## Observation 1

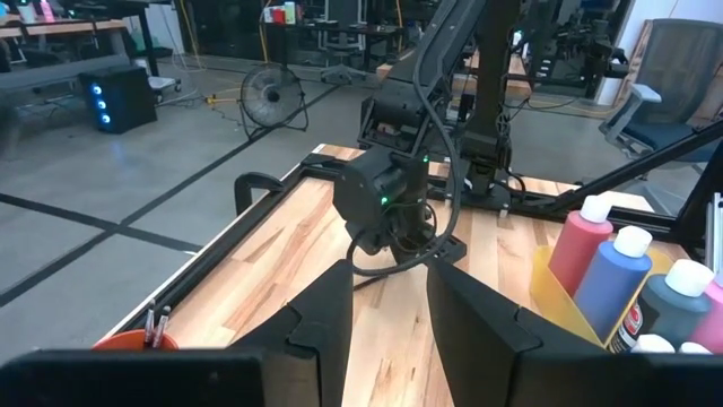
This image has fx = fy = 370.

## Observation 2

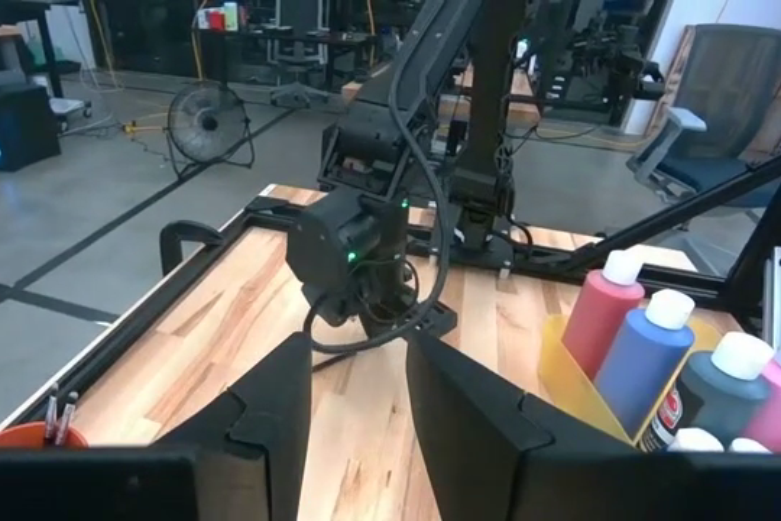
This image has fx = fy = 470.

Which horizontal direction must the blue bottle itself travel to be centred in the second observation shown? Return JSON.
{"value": "left"}

